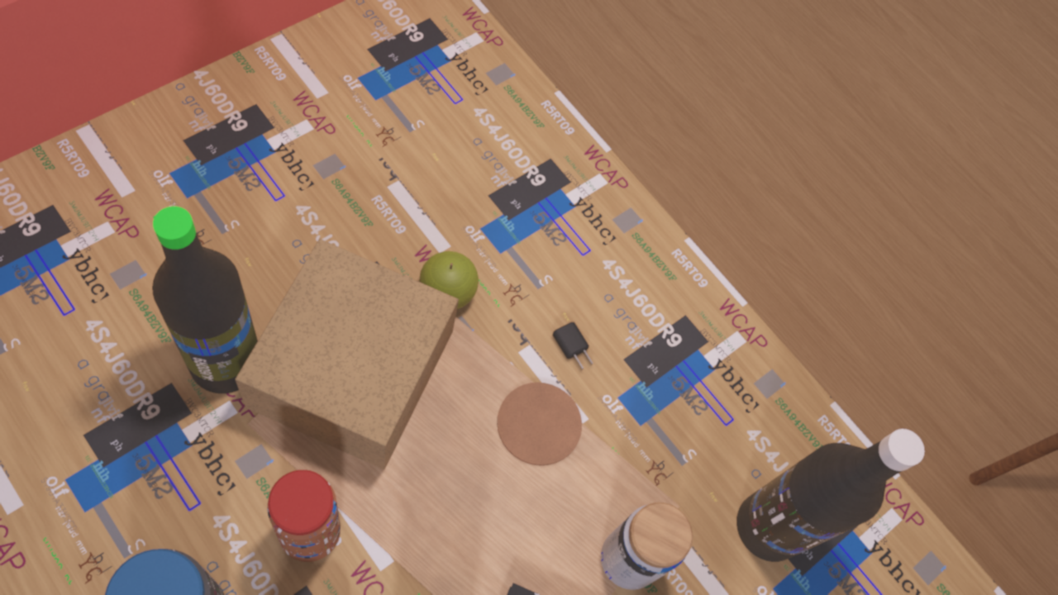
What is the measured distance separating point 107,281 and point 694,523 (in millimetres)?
688

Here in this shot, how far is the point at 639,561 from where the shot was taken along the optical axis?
35.39 inches

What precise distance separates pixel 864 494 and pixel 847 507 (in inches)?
0.88

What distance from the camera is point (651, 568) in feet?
2.946

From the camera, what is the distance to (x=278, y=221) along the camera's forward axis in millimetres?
1121

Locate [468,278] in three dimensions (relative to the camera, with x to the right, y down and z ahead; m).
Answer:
(-0.066, -0.021, 1.062)

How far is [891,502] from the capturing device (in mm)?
1082

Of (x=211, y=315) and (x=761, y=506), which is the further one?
(x=761, y=506)

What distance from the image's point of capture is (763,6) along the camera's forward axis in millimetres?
2578

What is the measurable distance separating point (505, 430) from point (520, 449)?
0.025 m

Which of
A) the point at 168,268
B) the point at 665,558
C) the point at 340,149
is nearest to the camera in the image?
the point at 168,268

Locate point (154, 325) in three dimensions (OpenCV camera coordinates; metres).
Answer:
(-0.403, 0.030, 1.048)

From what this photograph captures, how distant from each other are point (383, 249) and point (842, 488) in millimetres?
567

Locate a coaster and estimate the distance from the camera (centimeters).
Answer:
(539, 423), 105.7 centimeters

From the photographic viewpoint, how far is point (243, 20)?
1175mm

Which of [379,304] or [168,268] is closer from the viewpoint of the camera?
[168,268]

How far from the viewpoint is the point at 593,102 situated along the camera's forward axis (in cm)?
236.5

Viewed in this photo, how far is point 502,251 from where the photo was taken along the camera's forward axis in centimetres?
114.6
